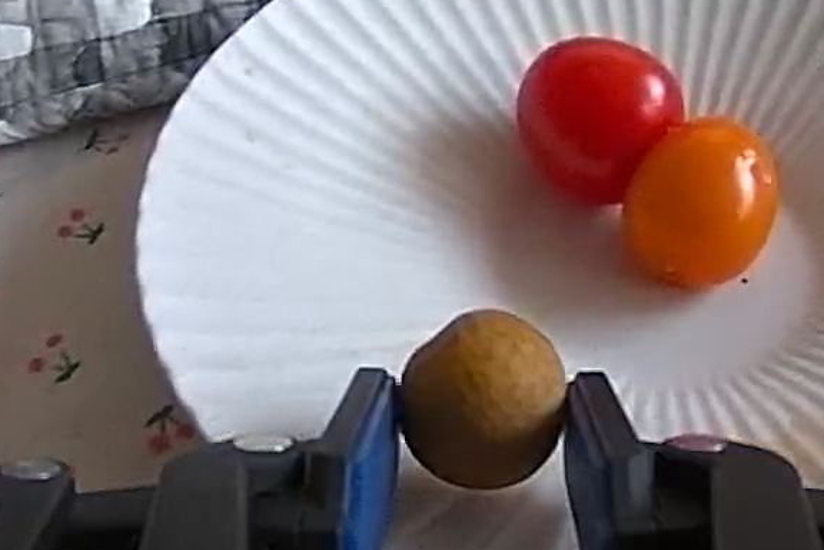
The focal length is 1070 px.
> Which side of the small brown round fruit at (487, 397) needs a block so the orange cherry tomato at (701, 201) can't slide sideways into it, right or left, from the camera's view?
right
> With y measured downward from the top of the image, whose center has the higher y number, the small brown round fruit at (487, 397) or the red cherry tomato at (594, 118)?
the small brown round fruit
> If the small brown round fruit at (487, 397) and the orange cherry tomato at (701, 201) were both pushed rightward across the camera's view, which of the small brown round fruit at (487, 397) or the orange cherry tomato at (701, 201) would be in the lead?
the orange cherry tomato
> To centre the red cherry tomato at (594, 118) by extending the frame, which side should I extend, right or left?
right
